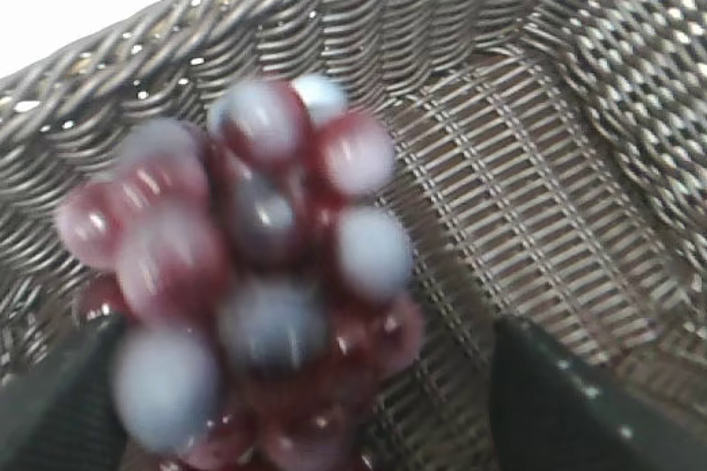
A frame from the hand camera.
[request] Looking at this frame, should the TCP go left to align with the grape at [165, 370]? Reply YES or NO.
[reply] YES
